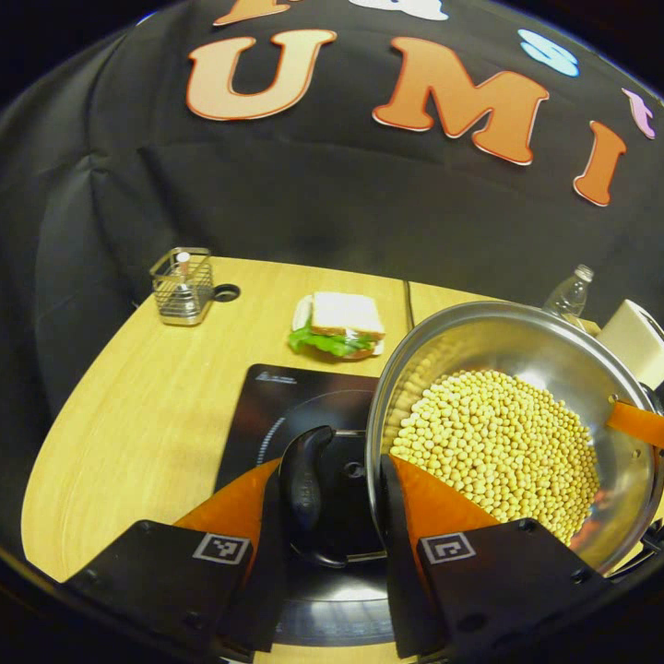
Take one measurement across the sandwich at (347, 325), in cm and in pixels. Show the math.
True size ≈ 14.1 cm
Opposite edges: (292, 321), (383, 329)
Apparent size = √((383 - 292)² + (329 - 321)²) = 91 px
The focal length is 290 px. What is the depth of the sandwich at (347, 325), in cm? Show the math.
Distance = focal length × true size / apparent size = 290 × 14.1 / 91 = 44.9 cm
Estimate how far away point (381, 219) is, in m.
0.582
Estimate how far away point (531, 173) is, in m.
0.413
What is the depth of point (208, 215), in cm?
59.2
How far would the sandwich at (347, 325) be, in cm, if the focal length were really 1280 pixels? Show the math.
Distance = focal length × true size / apparent size = 1280 × 14.1 / 91 = 198.3 cm
